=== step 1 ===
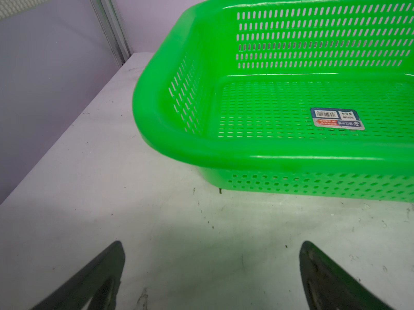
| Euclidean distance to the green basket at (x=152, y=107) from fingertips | 9 centimetres. |
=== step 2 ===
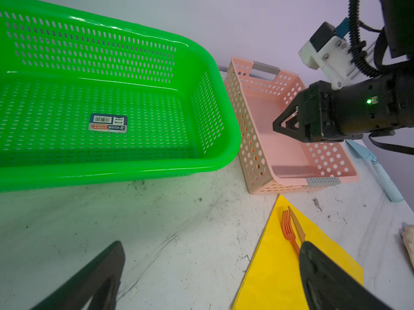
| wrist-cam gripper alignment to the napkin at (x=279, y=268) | 10 centimetres to the right / 19 centimetres down. |
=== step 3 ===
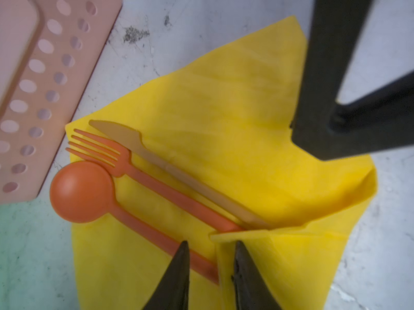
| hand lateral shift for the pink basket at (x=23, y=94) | 13 centimetres to the left. |
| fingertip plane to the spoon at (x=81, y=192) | 4 centimetres. |
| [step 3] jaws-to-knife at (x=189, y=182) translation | 1 centimetre to the left / 2 centimetres up / 3 centimetres forward. |
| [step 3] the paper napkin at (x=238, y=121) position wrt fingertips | 2 centimetres to the right / 5 centimetres up / 5 centimetres forward. |
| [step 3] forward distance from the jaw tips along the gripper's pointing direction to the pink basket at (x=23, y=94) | 7 centimetres. |
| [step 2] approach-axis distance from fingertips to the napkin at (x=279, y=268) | 11 centimetres. |
